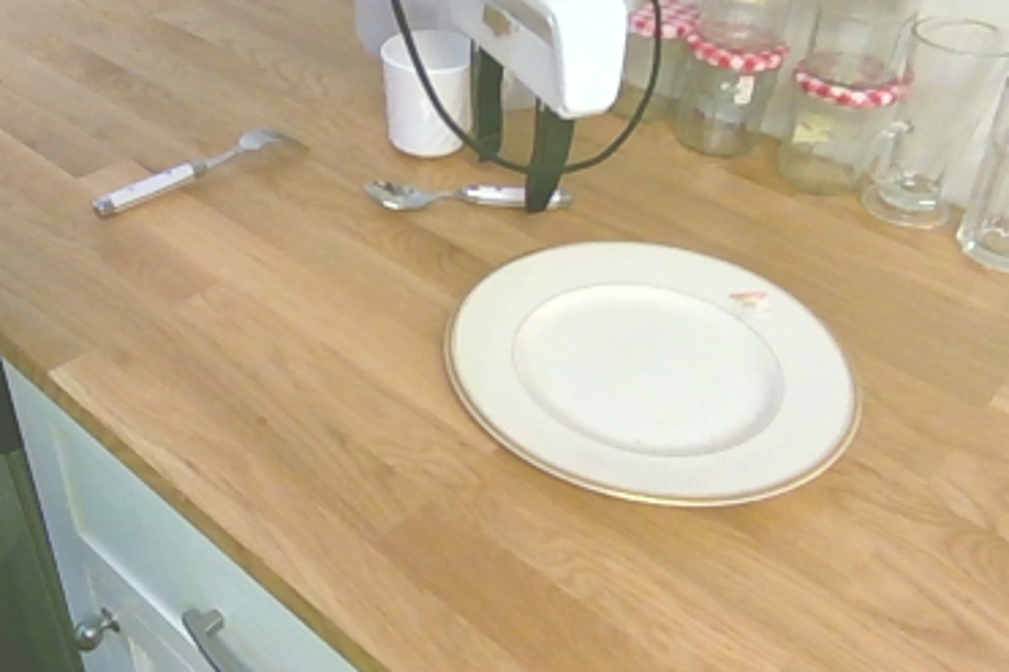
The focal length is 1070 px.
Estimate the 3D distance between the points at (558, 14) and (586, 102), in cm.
5.8
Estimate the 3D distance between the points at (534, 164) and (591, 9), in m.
0.129
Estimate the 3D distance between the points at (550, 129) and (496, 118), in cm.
10.6
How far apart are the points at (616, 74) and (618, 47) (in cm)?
1.7
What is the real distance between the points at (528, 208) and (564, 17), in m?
0.163
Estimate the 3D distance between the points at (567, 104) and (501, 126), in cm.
16.0
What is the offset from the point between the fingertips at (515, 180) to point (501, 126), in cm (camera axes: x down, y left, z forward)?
-4.4, 0.8, 1.6
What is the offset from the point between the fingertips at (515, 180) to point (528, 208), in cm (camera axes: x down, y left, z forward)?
2.6, -0.4, -4.2
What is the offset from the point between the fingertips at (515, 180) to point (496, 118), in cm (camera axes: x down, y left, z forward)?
-5.0, 1.3, 1.0
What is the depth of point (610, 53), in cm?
66.1
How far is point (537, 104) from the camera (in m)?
0.727
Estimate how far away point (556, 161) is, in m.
0.749
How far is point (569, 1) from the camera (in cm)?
64.6
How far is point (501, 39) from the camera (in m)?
0.742
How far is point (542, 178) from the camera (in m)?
0.756
